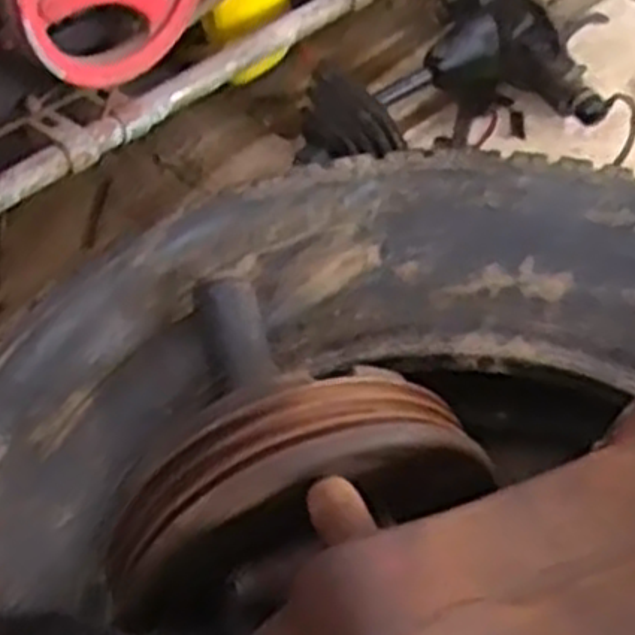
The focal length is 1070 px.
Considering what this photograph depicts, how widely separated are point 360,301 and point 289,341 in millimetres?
54

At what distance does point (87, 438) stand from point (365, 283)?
0.669 feet

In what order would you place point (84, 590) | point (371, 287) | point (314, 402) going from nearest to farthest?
point (314, 402) < point (84, 590) < point (371, 287)

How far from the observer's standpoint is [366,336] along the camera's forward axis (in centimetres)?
70.2

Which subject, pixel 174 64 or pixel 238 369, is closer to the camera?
pixel 238 369

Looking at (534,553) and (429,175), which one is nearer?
(534,553)

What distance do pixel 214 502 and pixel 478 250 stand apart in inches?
10.68

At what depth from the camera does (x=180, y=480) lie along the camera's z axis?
1.767 feet

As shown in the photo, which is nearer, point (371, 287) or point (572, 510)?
point (572, 510)

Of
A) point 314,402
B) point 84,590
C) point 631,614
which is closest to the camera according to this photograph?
point 631,614

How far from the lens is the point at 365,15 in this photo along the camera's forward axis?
3.823 feet

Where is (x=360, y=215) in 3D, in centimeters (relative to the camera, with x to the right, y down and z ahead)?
(2.9, -6.8, 71.4)

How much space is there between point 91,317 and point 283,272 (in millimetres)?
129

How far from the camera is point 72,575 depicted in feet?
2.00

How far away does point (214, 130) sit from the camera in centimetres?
101.1

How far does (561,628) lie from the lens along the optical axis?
1.522 ft

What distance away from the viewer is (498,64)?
1011 mm

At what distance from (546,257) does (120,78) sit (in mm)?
389

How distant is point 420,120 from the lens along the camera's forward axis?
1.04 meters

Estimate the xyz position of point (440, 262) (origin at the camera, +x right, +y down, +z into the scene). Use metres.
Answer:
(0.079, -0.036, 0.701)

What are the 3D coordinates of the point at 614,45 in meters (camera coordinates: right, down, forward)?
(0.306, -0.281, 1.120)

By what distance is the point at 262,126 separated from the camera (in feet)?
3.39

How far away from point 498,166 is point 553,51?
0.982ft
